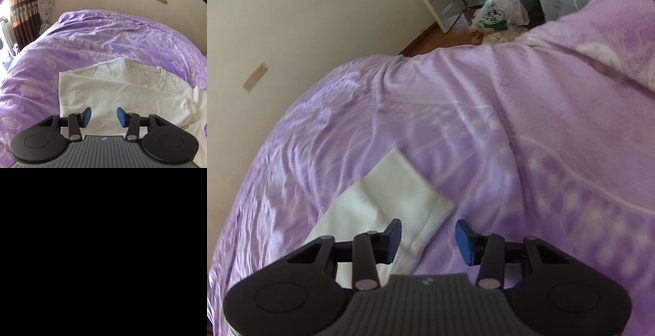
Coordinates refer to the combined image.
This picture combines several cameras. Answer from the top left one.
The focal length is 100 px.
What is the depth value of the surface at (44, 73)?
approximately 0.234 m
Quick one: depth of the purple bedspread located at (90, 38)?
approximately 0.359 m
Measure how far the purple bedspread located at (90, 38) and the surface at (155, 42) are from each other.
approximately 0.390 m
